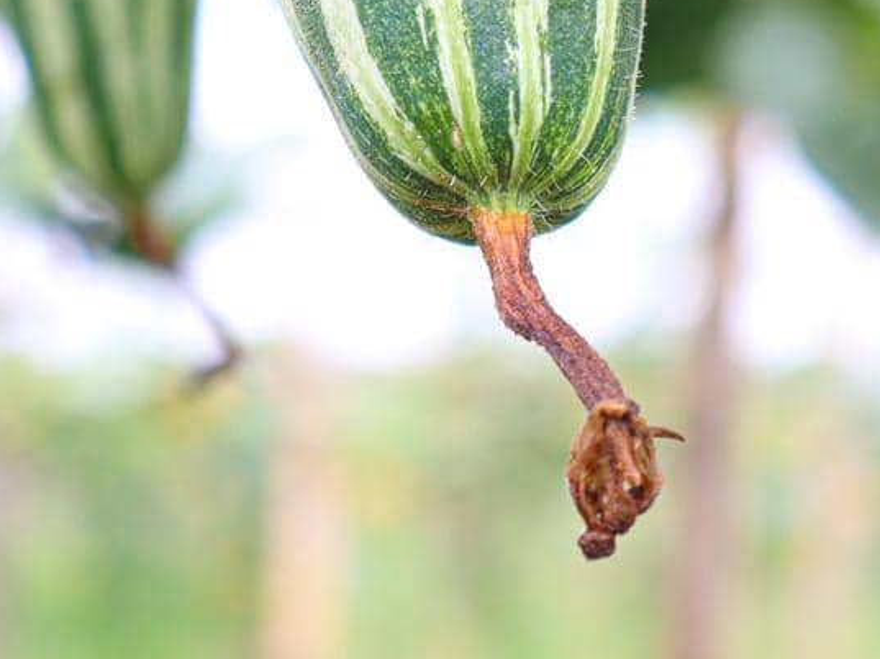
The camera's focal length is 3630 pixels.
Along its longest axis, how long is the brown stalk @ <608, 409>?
2.8 centimetres

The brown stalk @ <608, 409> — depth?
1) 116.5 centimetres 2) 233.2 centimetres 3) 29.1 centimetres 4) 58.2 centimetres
3

